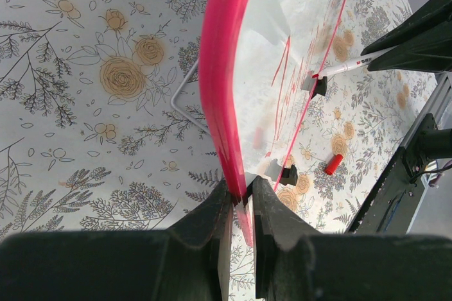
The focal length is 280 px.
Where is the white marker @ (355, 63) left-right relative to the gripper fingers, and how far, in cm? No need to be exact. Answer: right by 11 cm
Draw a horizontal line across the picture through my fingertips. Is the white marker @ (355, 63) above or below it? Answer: above
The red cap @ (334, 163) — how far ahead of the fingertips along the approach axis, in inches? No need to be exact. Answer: 7 in
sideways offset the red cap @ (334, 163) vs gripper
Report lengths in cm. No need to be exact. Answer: right by 13 cm
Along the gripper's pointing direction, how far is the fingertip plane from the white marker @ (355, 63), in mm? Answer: 161 mm
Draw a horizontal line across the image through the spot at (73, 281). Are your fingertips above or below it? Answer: above
